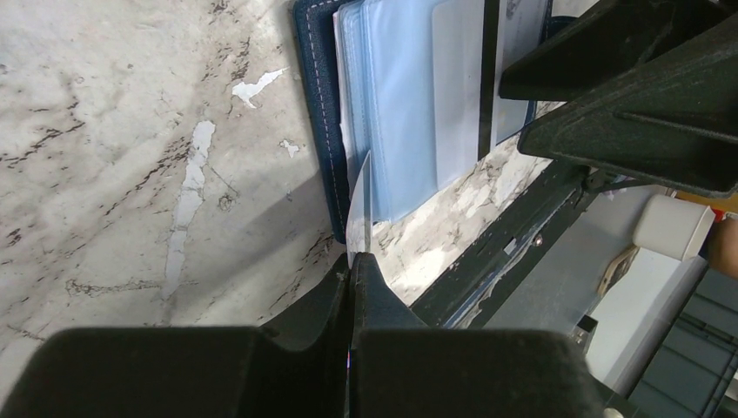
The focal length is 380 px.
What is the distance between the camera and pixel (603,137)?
approximately 15.1 centimeters
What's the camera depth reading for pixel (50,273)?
approximately 10.4 centimeters
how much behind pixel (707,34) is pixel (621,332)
approximately 200.7 centimeters
